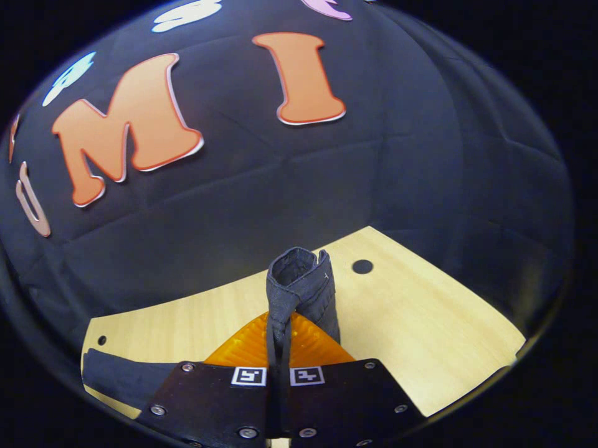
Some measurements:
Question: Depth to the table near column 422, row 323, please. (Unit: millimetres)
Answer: about 269 millimetres

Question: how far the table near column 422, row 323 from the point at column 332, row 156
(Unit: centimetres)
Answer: about 44.8 centimetres

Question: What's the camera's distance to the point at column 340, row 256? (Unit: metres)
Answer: about 0.520 metres

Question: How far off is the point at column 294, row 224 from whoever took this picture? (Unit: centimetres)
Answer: about 50.4 centimetres

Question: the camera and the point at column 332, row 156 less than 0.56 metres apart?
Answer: yes

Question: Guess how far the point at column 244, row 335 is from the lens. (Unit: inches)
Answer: about 3.9 inches

